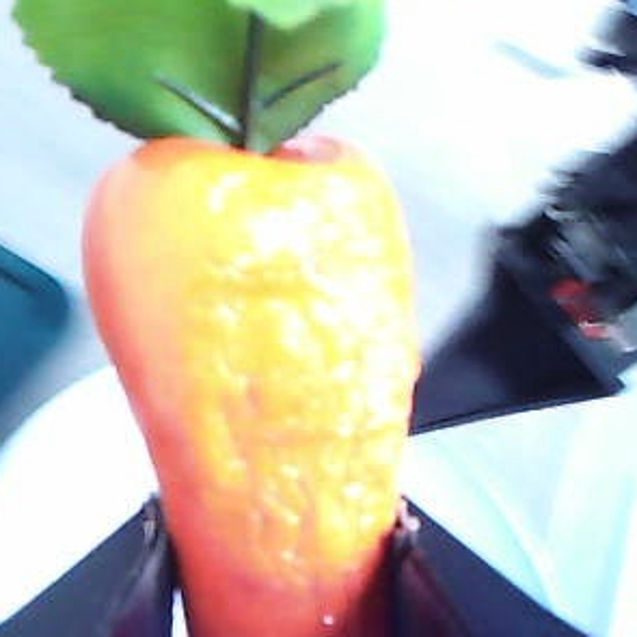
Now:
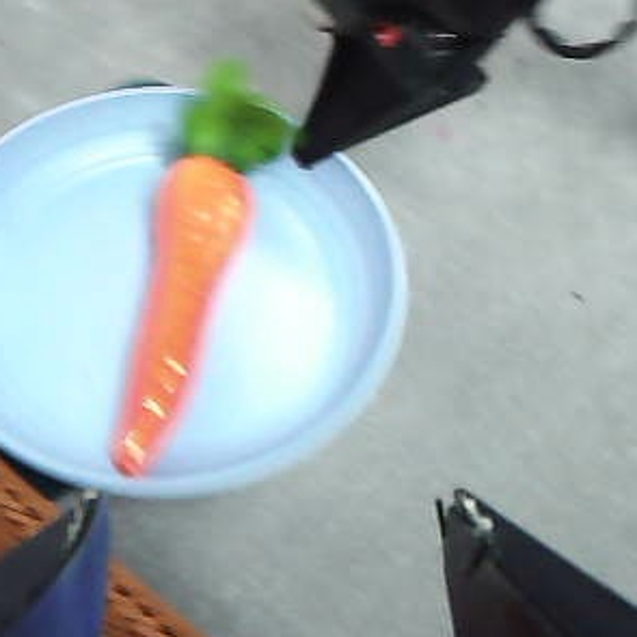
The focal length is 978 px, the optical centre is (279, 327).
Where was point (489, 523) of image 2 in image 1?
on the gripper
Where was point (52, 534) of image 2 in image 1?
on the gripper
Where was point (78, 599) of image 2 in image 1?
on the gripper
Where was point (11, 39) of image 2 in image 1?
out of view
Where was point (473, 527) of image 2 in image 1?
on the gripper
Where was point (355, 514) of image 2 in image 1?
out of view
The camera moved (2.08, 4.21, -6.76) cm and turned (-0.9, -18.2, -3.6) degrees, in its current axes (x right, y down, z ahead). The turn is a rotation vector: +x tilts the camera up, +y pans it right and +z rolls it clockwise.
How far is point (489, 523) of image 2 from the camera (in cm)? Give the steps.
In image 1: it moves with the camera, so can't triangulate
Depth ≈ 11.8 cm
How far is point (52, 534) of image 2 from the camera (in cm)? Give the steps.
In image 1: it moves with the camera, so can't triangulate
Depth ≈ 11.6 cm
